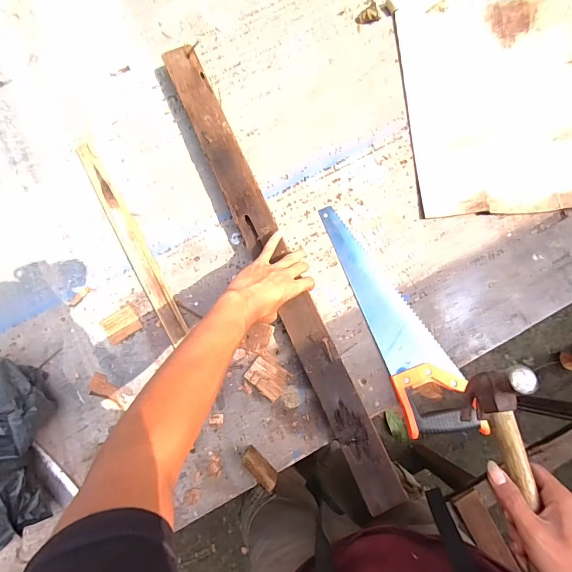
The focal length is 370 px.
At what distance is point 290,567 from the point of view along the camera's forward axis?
0.494 meters

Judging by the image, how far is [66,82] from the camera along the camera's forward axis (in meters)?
0.711

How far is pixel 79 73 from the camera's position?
714mm

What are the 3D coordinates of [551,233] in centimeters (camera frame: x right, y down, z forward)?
(46.6, -9.2, 64.6)

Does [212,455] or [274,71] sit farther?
[274,71]

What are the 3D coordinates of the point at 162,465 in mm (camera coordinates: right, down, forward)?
(-94, 137, 281)

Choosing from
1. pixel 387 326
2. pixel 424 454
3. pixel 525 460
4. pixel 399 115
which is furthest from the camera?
pixel 424 454

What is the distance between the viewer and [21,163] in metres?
0.681

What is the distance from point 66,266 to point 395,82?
687mm

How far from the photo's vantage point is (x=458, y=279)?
636mm

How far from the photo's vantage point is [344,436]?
55.0 centimetres

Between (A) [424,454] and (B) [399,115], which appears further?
(A) [424,454]

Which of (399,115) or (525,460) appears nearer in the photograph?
(525,460)

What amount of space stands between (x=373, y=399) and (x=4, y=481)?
0.537 metres

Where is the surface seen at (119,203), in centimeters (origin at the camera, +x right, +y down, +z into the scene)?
(-29.8, -14.8, 65.8)

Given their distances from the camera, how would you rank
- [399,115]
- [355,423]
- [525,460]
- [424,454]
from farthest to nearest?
[424,454], [399,115], [355,423], [525,460]

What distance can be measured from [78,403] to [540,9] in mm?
1088

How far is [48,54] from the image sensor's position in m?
0.719

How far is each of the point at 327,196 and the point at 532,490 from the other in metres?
0.501

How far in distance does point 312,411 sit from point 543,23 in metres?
0.827

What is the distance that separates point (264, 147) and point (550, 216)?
52.5cm

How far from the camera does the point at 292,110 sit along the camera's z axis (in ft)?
2.261

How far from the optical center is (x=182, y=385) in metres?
0.336
